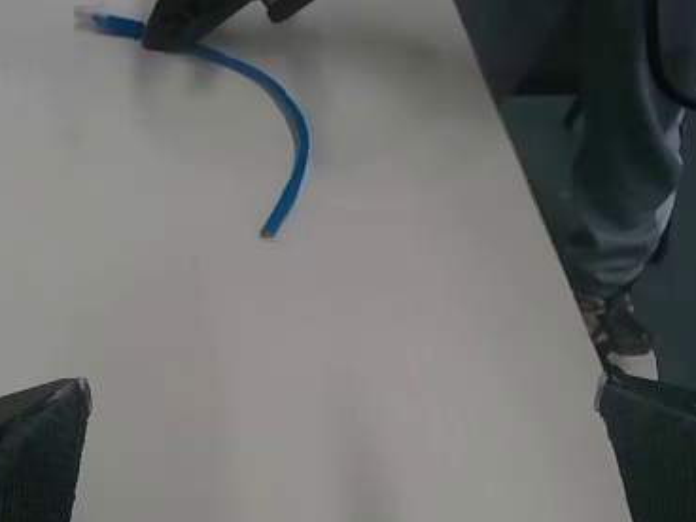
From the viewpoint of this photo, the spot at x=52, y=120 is 34.2 cm away.
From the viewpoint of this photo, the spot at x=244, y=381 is 23.1 cm away.
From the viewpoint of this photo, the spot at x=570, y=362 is 25.5 cm away.
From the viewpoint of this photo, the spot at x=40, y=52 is 38.9 cm away.
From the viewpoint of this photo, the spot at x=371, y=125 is 35.6 cm away.
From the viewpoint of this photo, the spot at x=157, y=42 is 38.9 cm away.
